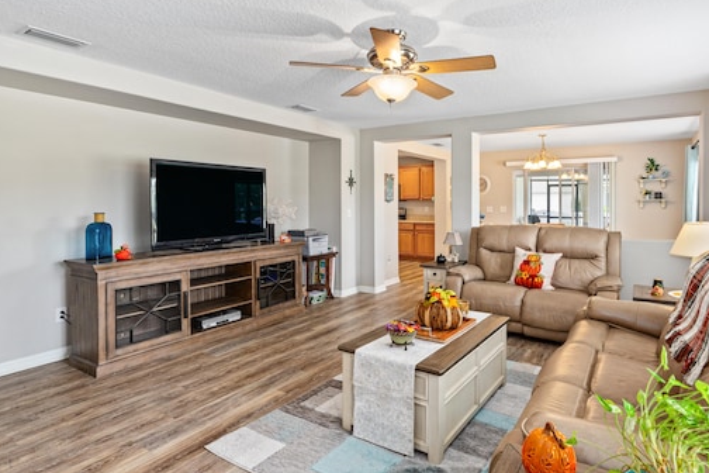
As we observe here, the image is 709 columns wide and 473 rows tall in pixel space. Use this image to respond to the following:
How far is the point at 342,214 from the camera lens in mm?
5926

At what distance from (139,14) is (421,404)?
2.68 m

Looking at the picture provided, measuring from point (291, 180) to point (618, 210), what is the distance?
6.11 m

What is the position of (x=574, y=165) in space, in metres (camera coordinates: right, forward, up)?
(4.38, 8.30, 1.42)

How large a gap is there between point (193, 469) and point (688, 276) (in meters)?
2.88

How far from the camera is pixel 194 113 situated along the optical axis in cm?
419

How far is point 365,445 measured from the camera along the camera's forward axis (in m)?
2.35

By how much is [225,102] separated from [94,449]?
3052mm

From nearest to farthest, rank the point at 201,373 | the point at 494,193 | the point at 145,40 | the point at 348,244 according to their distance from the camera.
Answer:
the point at 145,40 → the point at 201,373 → the point at 348,244 → the point at 494,193

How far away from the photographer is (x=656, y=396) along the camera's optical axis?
31.3 inches

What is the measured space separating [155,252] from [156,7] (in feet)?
7.45

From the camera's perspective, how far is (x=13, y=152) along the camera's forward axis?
343 cm

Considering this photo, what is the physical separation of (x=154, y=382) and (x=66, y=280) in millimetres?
1255

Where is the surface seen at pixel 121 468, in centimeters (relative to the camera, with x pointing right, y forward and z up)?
(-114, 224, -114)

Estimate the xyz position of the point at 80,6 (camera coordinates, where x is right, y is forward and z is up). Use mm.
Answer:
(-1514, 2386, 1279)

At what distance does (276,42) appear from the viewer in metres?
2.88

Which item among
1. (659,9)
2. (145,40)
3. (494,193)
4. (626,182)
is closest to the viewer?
(659,9)

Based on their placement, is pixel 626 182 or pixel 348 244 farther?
pixel 626 182

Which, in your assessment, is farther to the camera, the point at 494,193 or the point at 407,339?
the point at 494,193

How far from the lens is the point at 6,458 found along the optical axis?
2.35 meters

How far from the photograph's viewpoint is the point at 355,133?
19.7ft

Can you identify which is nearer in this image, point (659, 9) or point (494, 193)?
point (659, 9)

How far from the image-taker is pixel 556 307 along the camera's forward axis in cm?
387
